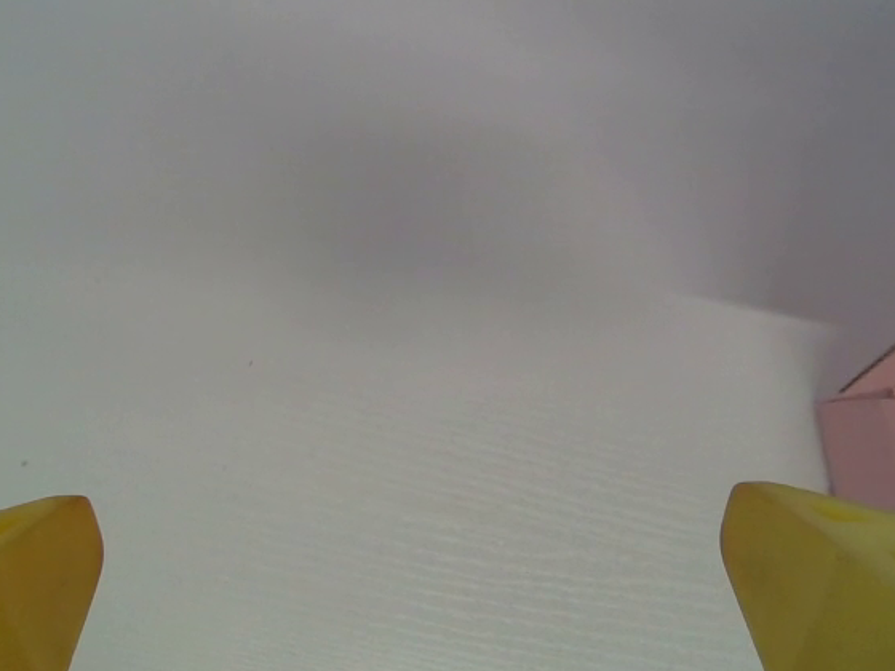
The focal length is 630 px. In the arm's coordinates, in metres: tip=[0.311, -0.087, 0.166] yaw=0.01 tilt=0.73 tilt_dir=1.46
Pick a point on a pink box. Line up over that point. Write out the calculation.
Pink box: pixel (862, 419)
Going straight down, the gripper lands at: (359, 486)
Error right in the picture ≈ 0.198 m
Error up in the picture ≈ 0.025 m
Picture right, in the arm's axes = (cos(yaw), sin(yaw)) = (cos(0.01), sin(0.01)) = (1.000, 0.010)
Picture up, in the arm's axes = (-sin(yaw), cos(yaw)) = (-0.010, 1.000)
Move = error right * picture right + error up * picture up = 0.198 * (1.000, 0.010) + 0.025 * (-0.010, 1.000) = (0.198, 0.027) m
New position = tip + move = (0.311, -0.087) + (0.198, 0.027) = (0.509, -0.060) m
Length of the move = sqrt(0.198^2 + 0.027^2) = 0.200 m
Already lined up (within 0.02 m)? 0.200 >= 0.02, so no
